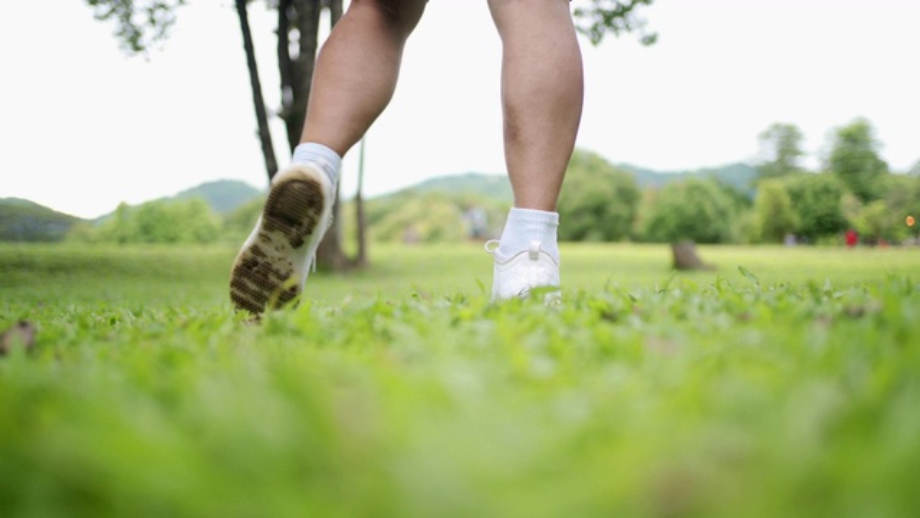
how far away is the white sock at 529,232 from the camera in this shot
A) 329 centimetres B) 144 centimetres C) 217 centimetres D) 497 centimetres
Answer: B
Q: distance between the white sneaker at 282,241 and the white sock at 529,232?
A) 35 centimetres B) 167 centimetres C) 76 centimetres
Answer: A
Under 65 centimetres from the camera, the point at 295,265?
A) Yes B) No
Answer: B
